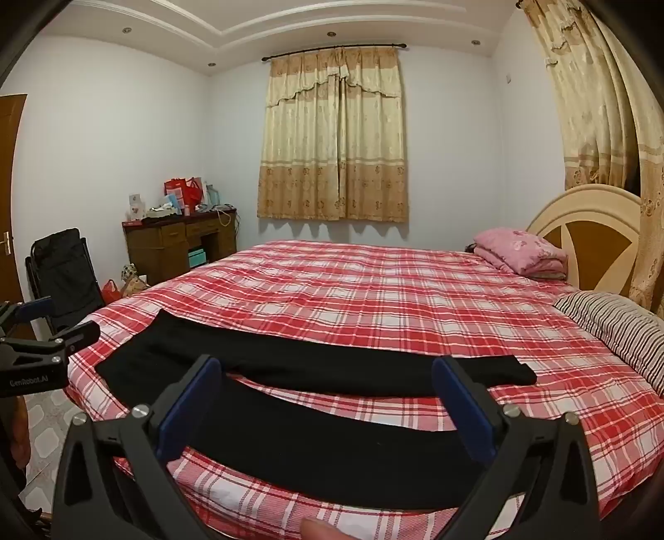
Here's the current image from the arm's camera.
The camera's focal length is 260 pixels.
In camera coordinates, the surface at x=180, y=345 has a depth of 46 centimeters.
Between the surface at x=245, y=411 and the surface at x=414, y=219, the object deeper in the scene is the surface at x=414, y=219.
Between the surface at x=245, y=203 and the surface at x=363, y=182, the one more in the foreground is the surface at x=363, y=182.
The estimated depth of the surface at x=479, y=404 from the camera is 7 centimeters.
